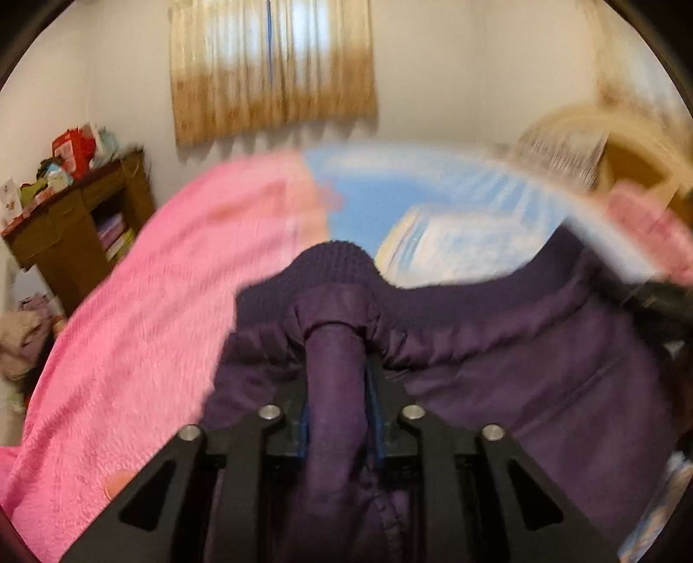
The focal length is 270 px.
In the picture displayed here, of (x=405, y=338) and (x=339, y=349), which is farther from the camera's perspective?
(x=405, y=338)

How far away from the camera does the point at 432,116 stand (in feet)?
5.12

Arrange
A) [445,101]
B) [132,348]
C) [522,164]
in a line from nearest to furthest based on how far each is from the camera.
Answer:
[132,348] < [522,164] < [445,101]

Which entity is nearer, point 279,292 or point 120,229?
point 279,292

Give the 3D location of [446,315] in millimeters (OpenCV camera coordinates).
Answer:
(68, 12, 160)

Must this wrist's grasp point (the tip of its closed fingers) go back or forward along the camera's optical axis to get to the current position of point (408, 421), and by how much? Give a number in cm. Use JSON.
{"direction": "back", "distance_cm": 6.1}

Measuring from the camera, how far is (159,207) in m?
1.66

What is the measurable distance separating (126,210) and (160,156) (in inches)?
18.65

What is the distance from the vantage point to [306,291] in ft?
0.45

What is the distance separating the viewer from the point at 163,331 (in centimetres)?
21.8

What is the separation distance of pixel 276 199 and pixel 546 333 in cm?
46.8

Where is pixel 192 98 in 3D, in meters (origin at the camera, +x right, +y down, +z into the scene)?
(-0.964, -1.306, 1.193)

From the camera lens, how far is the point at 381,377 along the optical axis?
9.7 cm

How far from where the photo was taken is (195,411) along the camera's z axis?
15.8 cm

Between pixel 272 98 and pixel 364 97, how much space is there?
61.1 cm

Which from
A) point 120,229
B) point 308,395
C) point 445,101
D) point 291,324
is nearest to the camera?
point 308,395

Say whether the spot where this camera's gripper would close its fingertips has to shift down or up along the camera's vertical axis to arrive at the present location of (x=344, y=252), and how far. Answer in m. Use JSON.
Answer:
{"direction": "up", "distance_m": 0.061}

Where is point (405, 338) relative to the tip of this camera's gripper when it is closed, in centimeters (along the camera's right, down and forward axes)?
(3.6, -1.3, 0.9)

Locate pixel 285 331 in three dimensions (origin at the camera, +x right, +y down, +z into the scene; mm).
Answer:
(-26, 17, 128)

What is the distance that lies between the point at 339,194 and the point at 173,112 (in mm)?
1694

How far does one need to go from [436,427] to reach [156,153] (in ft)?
7.14

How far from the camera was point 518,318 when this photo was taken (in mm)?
160

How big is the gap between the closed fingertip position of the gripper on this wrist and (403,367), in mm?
38

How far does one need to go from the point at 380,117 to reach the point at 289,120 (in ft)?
2.08

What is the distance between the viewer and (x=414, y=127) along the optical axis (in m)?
1.61

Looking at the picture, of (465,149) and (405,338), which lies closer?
(405,338)

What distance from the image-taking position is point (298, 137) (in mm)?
1573
